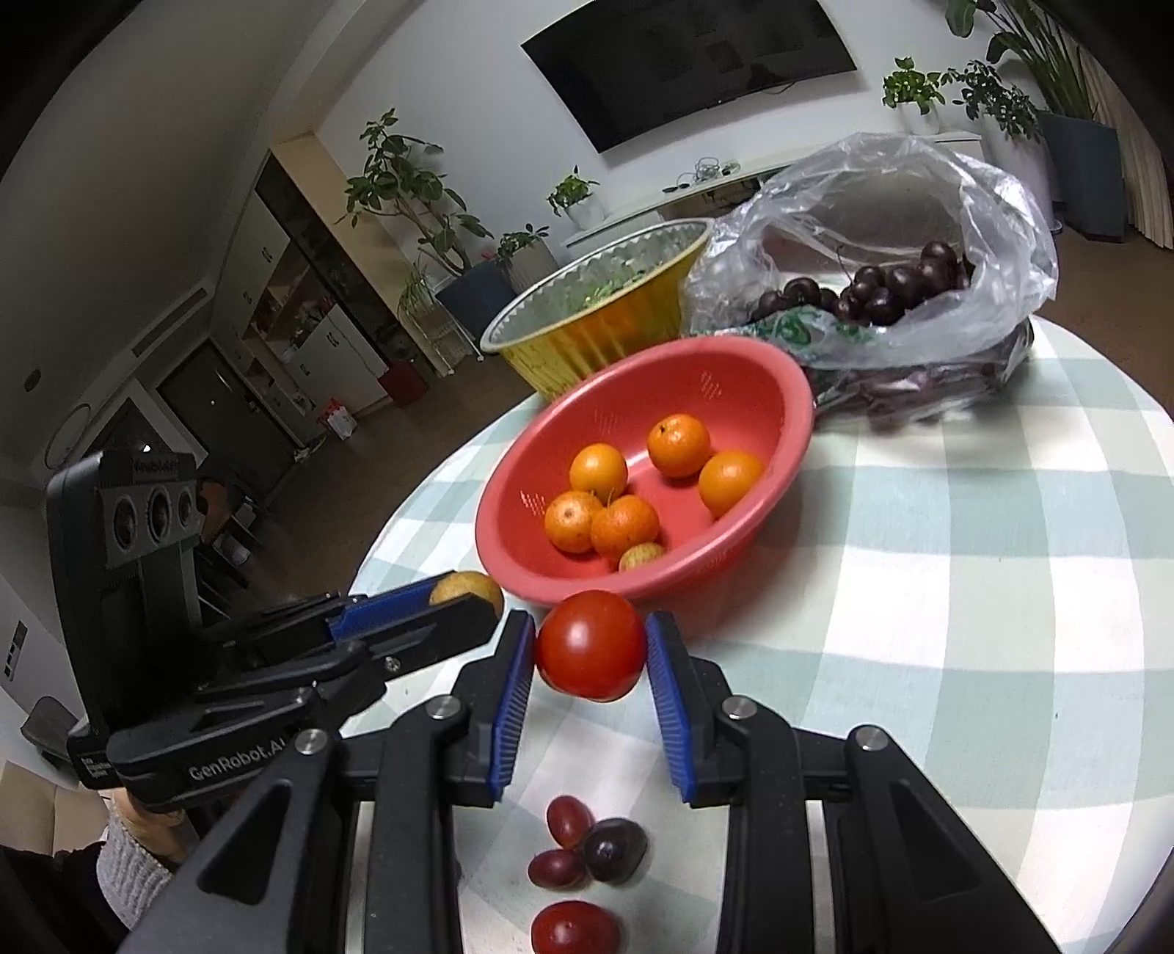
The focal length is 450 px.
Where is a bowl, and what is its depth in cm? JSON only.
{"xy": [771, 397], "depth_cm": 22.1}
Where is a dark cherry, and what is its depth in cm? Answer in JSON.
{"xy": [615, 850], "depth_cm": 12.7}
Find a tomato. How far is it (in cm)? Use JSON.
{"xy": [591, 646], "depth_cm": 10.9}
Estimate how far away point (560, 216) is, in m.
2.07
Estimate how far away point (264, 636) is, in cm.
14.6
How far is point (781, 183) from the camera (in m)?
0.23
